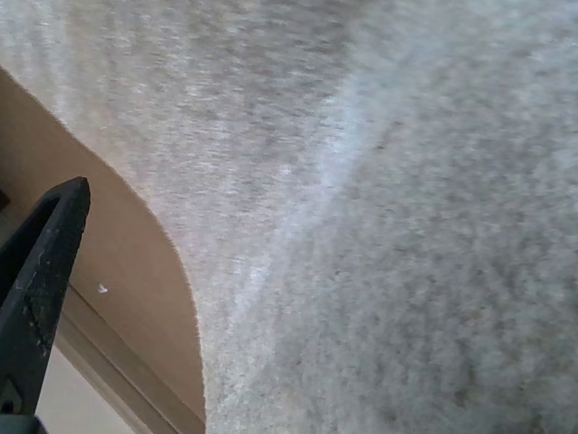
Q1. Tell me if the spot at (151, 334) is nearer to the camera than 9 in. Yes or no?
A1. no

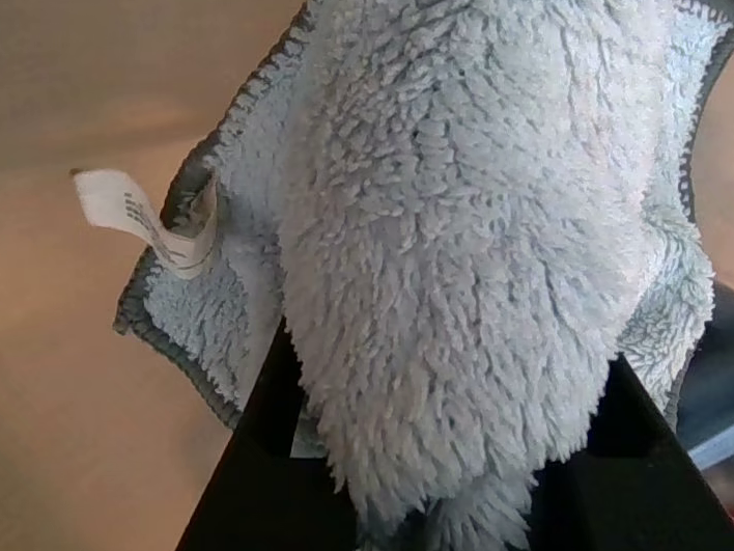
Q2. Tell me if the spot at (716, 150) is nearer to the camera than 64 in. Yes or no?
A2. yes

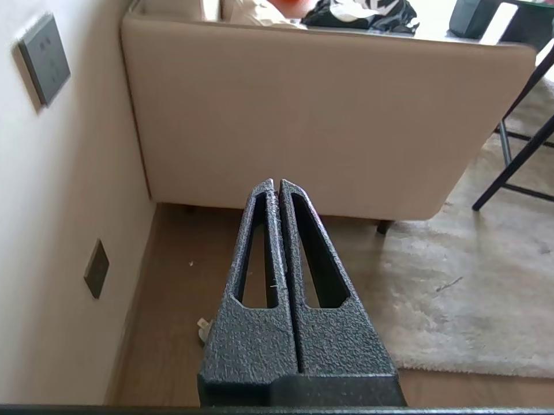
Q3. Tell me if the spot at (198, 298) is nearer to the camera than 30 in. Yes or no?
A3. no

